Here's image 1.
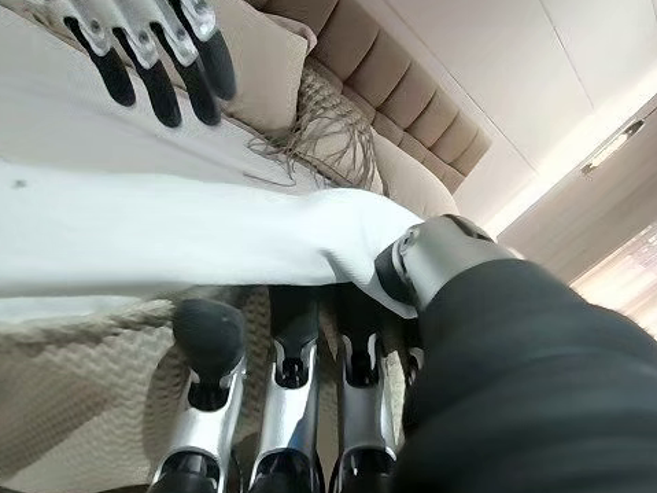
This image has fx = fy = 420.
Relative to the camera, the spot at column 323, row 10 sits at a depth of 126 cm.
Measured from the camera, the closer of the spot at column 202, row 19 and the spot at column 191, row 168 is the spot at column 202, row 19.
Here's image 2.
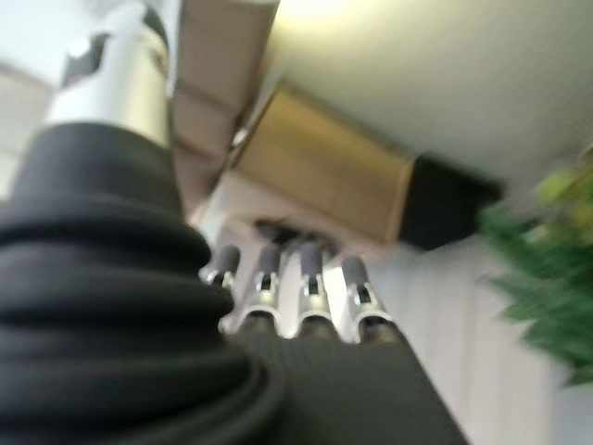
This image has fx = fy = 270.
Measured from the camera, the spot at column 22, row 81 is 50 cm away.
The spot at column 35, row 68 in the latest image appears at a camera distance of 48 cm.
